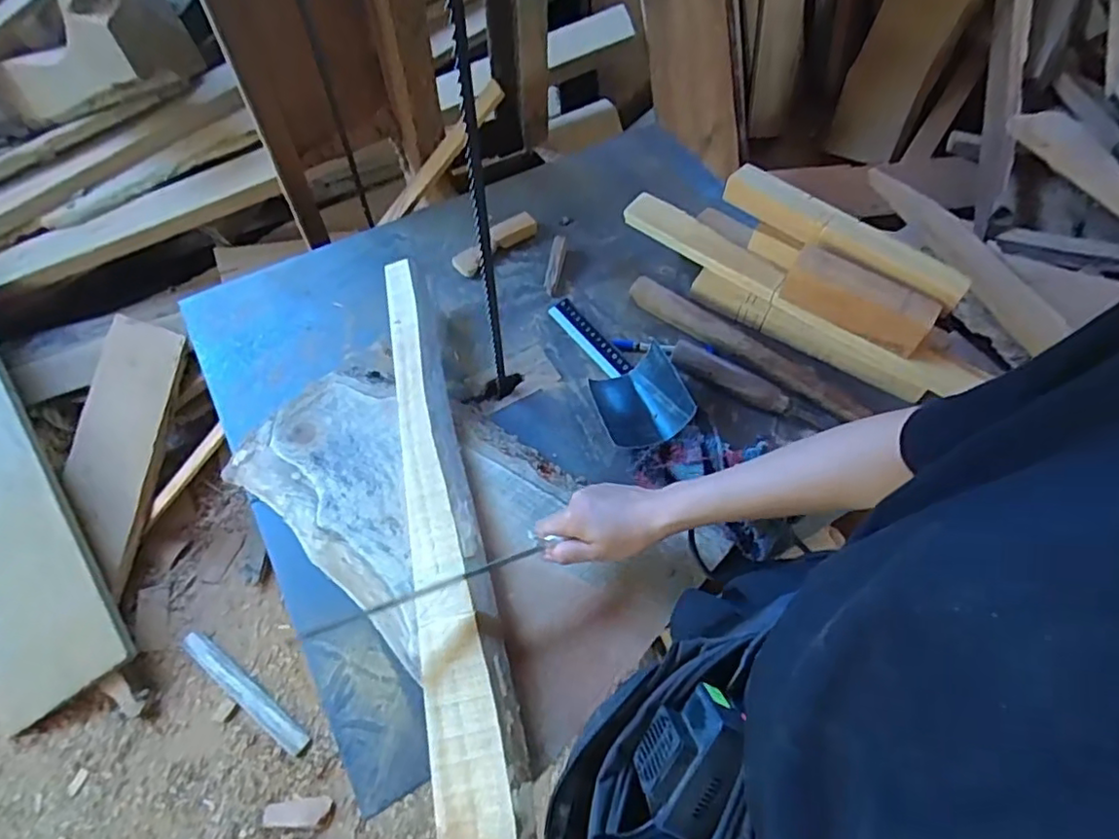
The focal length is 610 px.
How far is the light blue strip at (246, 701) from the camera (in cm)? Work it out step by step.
Edge pixels: (186, 634), (305, 751)
True size: about 32.5 cm
Size in the image = sqrt((305 - 186)^2 + (751 - 634)^2) = 167 px
Distance = focal length * true size / size in the image = 610 * 32.5 / 167 = 118.7 cm
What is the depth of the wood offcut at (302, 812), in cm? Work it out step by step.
Edge pixels: (262, 816), (332, 811)
True size: about 12.7 cm
Size in the image = sqrt((332 - 262)^2 + (816 - 811)^2) = 70 px
Distance = focal length * true size / size in the image = 610 * 12.7 / 70 = 110.7 cm
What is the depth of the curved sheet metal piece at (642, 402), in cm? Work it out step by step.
Edge pixels: (626, 373), (666, 442)
True size: about 8.7 cm
Size in the image = sqrt((666 - 626)^2 + (442 - 373)^2) = 80 px
Distance = focal length * true size / size in the image = 610 * 8.7 / 80 = 66.3 cm
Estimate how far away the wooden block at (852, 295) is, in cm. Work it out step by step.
Edge pixels: (788, 268), (928, 334)
True size: about 17.3 cm
Size in the image = sqrt((928 - 788)^2 + (334 - 268)^2) = 155 px
Distance = focal length * true size / size in the image = 610 * 17.3 / 155 = 68.1 cm
